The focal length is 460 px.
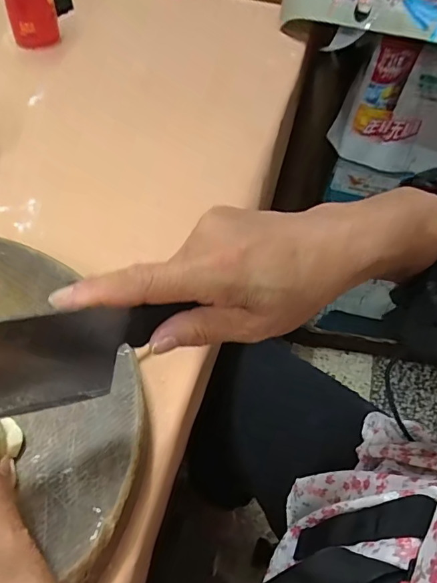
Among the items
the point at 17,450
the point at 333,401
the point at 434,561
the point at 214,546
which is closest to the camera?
the point at 434,561

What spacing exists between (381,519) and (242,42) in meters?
0.742

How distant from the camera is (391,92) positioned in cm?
81.1

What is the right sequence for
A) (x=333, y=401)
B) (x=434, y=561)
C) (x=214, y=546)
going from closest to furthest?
(x=434, y=561) < (x=333, y=401) < (x=214, y=546)

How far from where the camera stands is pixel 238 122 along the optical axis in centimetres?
62.5

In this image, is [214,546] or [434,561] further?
[214,546]

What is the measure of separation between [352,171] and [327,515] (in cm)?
68.3

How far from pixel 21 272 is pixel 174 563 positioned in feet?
2.433

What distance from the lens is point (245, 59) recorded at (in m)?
0.796

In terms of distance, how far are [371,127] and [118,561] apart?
790 millimetres

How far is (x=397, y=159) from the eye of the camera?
2.828 feet

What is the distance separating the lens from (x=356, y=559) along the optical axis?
0.891 ft

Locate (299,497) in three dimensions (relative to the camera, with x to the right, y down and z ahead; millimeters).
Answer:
(81, 210, 426)

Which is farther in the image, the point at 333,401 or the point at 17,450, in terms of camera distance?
the point at 333,401

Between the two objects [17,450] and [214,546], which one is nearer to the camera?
[17,450]

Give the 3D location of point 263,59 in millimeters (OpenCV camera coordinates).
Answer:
(62, -312, 747)

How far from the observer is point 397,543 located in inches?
11.01

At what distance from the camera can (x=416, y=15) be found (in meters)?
0.709

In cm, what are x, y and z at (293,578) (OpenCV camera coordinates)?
(5.5, 20.9, 29.2)

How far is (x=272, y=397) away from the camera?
1.898 feet

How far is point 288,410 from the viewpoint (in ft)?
1.912

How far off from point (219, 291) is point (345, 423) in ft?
1.359

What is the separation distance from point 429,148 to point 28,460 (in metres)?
0.816
